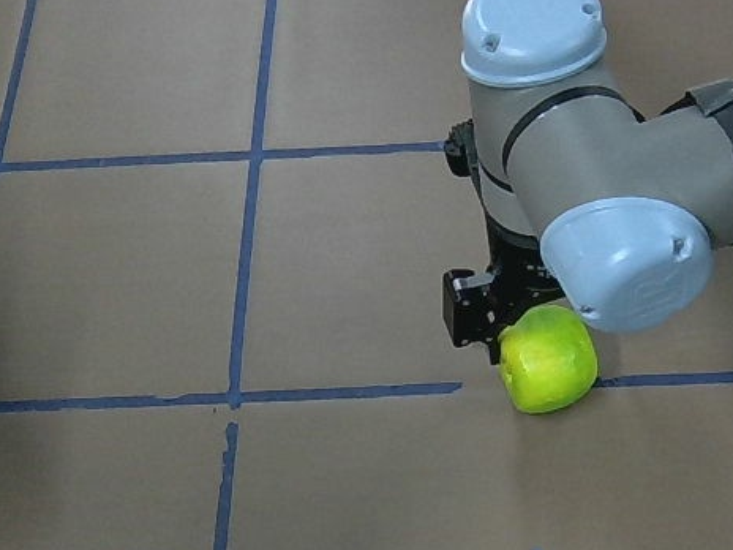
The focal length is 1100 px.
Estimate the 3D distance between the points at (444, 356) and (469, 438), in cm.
7.7
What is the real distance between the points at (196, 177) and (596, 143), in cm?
55.1
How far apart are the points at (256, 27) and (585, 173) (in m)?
0.628
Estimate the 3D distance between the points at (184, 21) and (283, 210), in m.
0.246
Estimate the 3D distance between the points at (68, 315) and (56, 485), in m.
0.156
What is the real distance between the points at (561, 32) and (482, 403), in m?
0.372
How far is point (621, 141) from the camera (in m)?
0.549
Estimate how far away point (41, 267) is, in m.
0.952
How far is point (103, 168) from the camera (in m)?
0.996
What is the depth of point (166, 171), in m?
0.994
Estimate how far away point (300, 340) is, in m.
0.911
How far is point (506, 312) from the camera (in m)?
0.803
